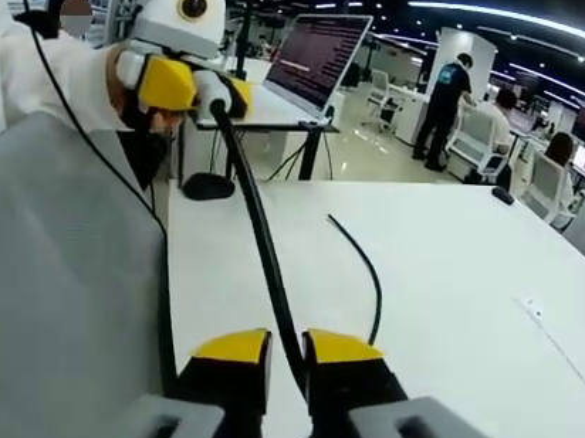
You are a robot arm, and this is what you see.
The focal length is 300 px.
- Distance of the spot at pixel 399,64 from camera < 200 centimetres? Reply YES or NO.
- NO
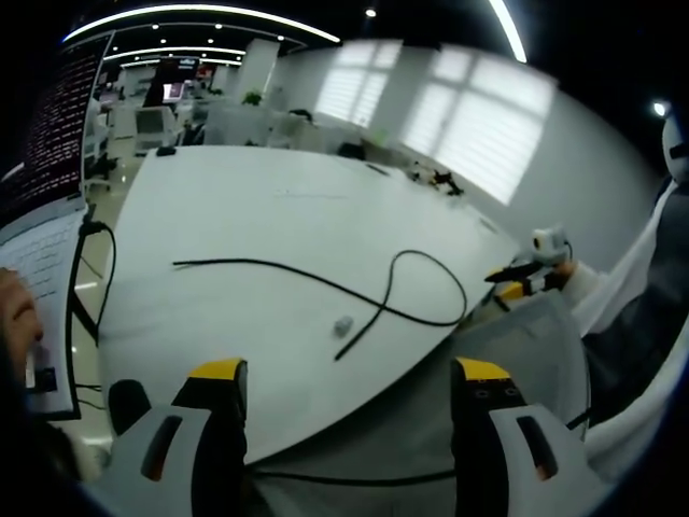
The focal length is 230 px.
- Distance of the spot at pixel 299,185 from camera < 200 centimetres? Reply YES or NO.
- YES
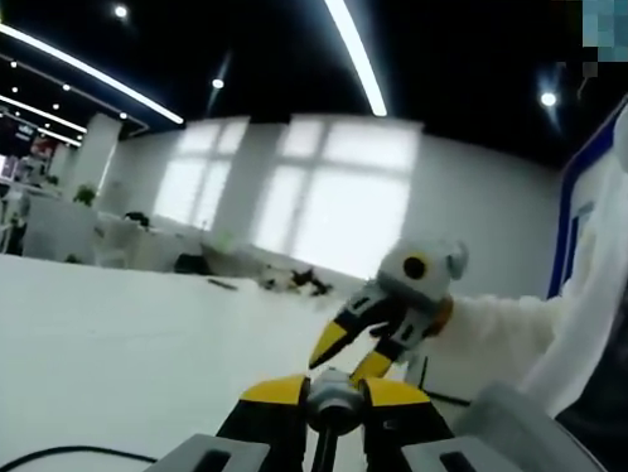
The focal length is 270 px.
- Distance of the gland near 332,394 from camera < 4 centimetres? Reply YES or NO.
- NO
